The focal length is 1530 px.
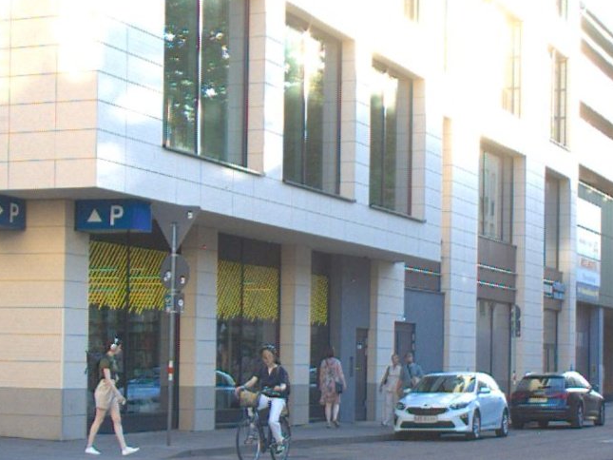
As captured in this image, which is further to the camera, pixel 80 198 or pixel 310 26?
pixel 310 26

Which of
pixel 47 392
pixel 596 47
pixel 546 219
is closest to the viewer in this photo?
pixel 47 392

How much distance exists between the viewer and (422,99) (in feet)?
127

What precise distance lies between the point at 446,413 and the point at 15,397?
10.5m

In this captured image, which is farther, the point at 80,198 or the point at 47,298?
the point at 47,298

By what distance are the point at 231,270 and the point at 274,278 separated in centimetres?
228

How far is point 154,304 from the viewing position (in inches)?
1130

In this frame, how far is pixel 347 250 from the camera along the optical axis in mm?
33298

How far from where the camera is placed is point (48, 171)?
24.0m

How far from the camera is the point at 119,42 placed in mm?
24242

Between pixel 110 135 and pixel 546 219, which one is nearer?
pixel 110 135

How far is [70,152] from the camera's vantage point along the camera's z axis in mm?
23807

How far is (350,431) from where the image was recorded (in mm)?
36122

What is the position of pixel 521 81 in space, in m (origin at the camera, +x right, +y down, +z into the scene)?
(7.28, -4.79, 52.55)

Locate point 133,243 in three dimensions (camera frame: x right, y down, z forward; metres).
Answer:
(-3.16, 0.25, 27.99)

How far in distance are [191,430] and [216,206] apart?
4.70 meters

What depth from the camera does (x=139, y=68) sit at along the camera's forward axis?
2483cm

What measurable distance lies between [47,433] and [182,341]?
5037 mm

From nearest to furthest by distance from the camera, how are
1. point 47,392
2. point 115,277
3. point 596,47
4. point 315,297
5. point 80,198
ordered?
point 80,198 < point 47,392 < point 115,277 < point 315,297 < point 596,47

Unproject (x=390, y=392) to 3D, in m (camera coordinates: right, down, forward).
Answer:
(2.00, 3.73, 36.86)

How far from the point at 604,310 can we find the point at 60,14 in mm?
44290

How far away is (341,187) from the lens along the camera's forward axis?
33.9 metres

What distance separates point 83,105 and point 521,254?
99.5ft
